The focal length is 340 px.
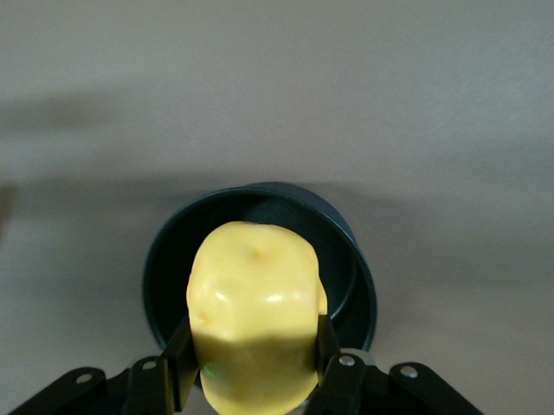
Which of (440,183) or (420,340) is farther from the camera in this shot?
(420,340)

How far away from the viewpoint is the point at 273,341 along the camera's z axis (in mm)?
143

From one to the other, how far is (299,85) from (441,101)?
0.118 meters

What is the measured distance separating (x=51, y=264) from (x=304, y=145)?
0.302 m

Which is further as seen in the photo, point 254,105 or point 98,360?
point 98,360

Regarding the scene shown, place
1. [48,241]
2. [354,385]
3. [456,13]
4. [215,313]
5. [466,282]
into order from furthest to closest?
[48,241] > [466,282] > [456,13] > [215,313] > [354,385]

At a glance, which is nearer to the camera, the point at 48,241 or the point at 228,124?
the point at 228,124

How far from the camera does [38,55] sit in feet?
1.056

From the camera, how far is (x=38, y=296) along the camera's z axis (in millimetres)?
373

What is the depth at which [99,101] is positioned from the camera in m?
0.320

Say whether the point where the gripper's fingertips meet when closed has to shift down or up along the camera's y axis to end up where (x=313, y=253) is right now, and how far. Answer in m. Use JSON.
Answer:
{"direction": "up", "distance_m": 0.038}

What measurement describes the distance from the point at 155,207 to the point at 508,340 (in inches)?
13.74

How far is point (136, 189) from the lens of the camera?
13.00 inches

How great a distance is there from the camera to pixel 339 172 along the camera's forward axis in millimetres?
296

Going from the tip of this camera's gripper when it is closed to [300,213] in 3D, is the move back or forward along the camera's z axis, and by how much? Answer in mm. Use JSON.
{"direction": "forward", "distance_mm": 145}

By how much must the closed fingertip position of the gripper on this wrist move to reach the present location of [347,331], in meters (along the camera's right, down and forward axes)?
(0.069, 0.046, 0.123)

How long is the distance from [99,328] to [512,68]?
46.3 centimetres

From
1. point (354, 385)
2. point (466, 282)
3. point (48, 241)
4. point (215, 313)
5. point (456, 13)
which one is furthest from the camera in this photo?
point (48, 241)

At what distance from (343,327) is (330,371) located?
0.662 feet

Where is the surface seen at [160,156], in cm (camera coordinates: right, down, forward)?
(-11.4, -5.1, 32.1)

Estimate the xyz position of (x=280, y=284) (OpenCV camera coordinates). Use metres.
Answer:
(0.000, 0.033, 0.145)

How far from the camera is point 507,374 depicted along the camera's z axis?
301 mm

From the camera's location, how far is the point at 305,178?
0.991ft

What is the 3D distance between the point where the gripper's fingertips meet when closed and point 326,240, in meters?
0.158

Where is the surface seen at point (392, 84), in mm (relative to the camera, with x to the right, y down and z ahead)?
(94, -103, 275)

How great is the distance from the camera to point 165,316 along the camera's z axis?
26.4 cm

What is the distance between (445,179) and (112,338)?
373 mm
